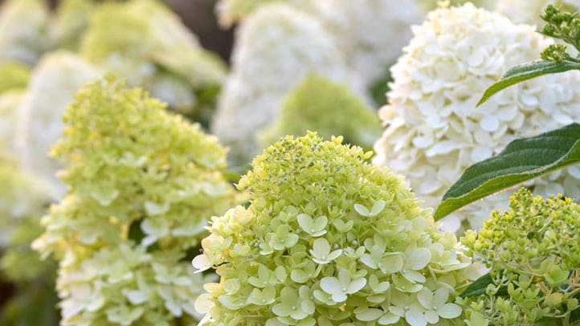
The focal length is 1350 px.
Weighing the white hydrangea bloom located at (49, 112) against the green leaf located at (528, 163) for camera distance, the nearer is the green leaf.
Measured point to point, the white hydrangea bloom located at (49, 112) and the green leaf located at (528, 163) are 0.833m apart.
